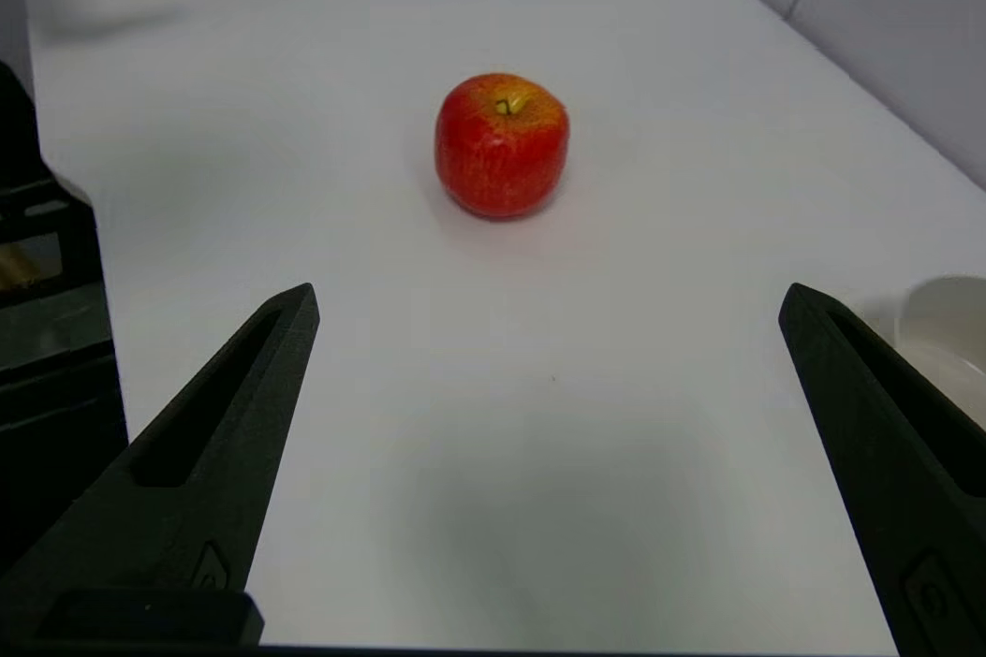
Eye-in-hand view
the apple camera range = 32 centimeters
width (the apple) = 7 centimeters
